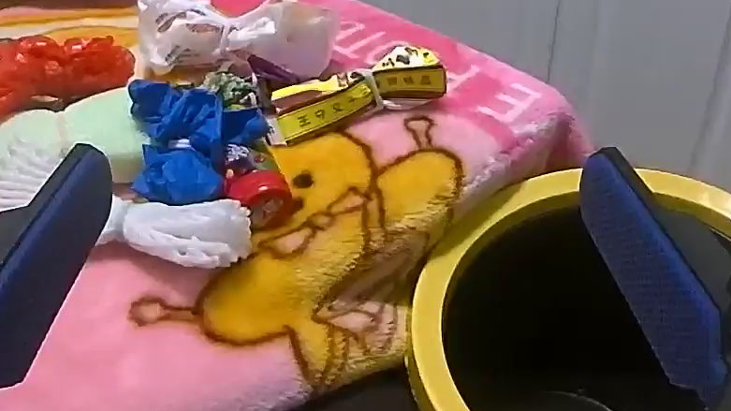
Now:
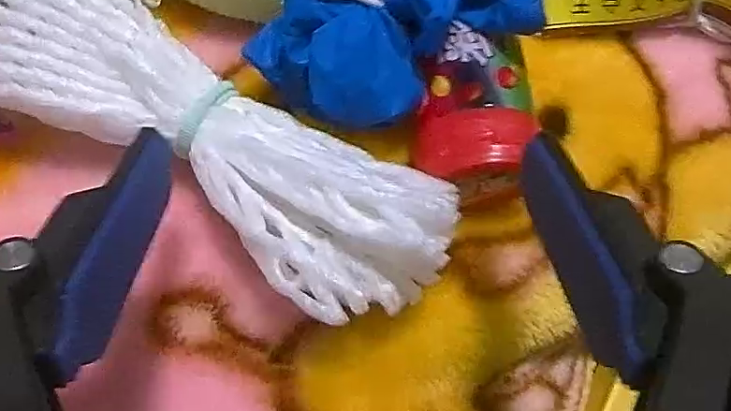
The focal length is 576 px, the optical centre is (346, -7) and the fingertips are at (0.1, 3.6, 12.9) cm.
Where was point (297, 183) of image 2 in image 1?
[173, 219]
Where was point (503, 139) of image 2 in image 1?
[263, 182]
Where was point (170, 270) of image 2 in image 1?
[131, 291]
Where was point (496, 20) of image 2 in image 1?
[246, 136]
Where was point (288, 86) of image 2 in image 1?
[158, 196]
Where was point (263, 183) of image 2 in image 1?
[159, 225]
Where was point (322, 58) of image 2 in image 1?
[169, 177]
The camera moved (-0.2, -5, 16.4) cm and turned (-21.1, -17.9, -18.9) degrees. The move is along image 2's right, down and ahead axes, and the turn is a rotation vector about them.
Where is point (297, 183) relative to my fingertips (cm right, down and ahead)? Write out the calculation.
Same point in image 1: (173, 219)
Lens distortion: too large to triangulate
Estimated depth: about 11.8 cm
Right of the camera: about -1.1 cm
Down from the camera: about 4.1 cm
From the fingertips = (right, down, depth) - fingertips = (-1.1, 4.1, 11.8) - (0.1, 3.6, 12.9) = (-1.2, 0.5, -1.1) cm
Would the fingertips close on that exact spot? yes
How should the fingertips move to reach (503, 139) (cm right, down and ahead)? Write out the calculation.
Same point in image 1: (263, 182)
Lens distortion: small
Without the rotation = (263, 182) rotated by (21.1, 17.9, 18.9) degrees = (423, -41)
Shift in y = -41 - 139 = -180 px
Pixels from centre = -41 - (-7) = -34 px
Depth = (focal length * move down - pixels from centre * move ahead) / shift = (576 * (-5) - (-34) * 16.4) / (-180) = (-2880 - (-557.6)) / (-180) = -2322.4 / (-180) = 12.9 cm
Right of the camera: about 3.7 cm
Down from the camera: about 3.4 cm
From the fingertips = (right, down, depth) - fingertips = (3.7, 3.4, 12.9) - (0.1, 3.6, 12.9) = (3.6, -0.2, 0.0) cm
Would the fingertips close on that exact spot? maybe
